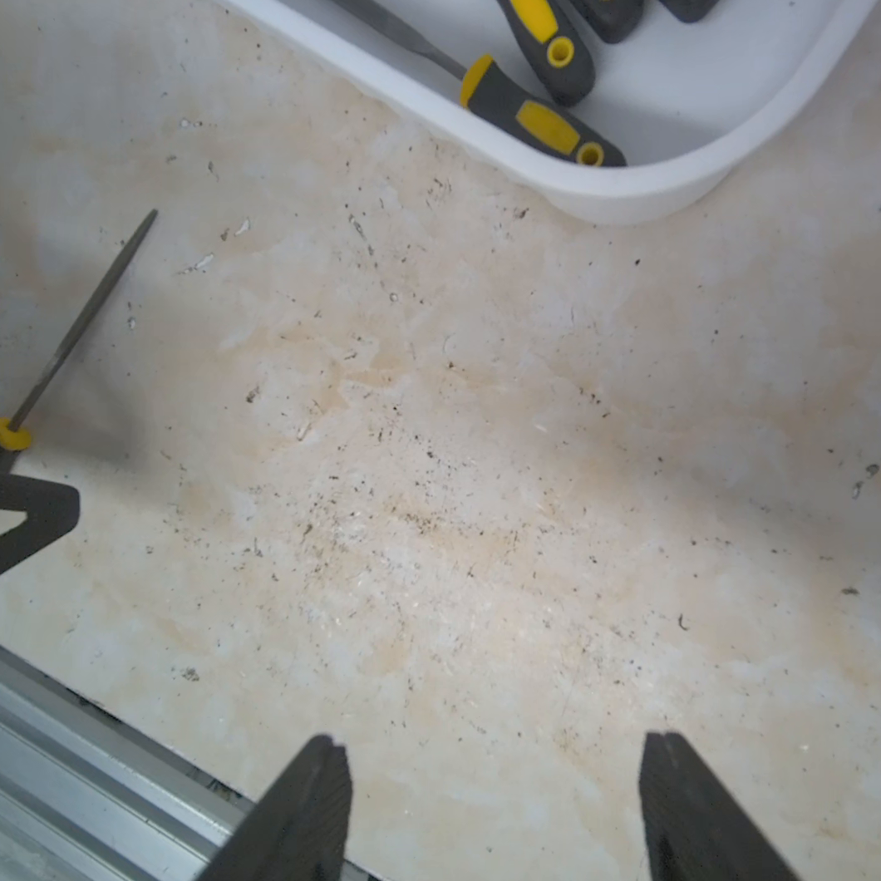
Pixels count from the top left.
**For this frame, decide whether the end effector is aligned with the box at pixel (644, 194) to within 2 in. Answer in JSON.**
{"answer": false}

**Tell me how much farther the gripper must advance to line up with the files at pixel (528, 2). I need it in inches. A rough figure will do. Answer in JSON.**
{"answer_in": 6}

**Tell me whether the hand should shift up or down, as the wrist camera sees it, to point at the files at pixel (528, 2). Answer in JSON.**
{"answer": "up"}

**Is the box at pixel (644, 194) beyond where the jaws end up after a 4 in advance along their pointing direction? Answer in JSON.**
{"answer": false}

